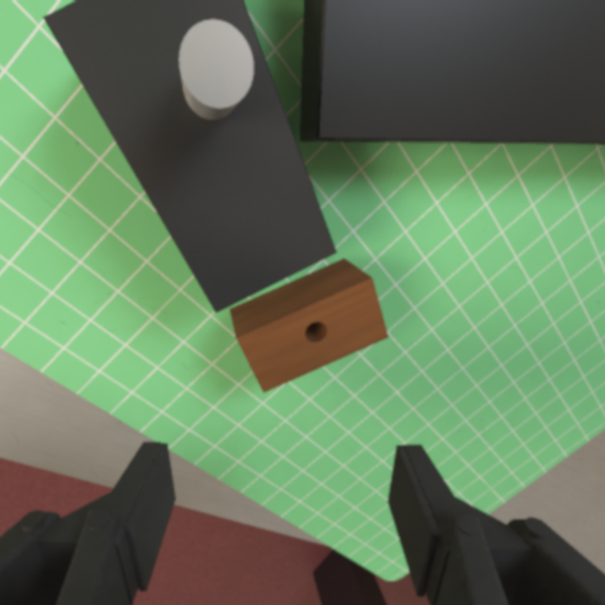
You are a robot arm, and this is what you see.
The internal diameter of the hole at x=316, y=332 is 1 cm.
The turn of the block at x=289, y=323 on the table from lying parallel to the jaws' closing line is 21°.
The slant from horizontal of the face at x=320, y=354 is 0°.
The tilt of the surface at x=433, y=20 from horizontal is 0°.
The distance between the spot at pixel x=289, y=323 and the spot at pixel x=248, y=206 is 5 cm.
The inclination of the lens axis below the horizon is 64°.
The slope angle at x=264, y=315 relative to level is 90°.
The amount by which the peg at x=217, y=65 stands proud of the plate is 3 cm.
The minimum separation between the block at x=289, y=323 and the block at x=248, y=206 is 2 cm.
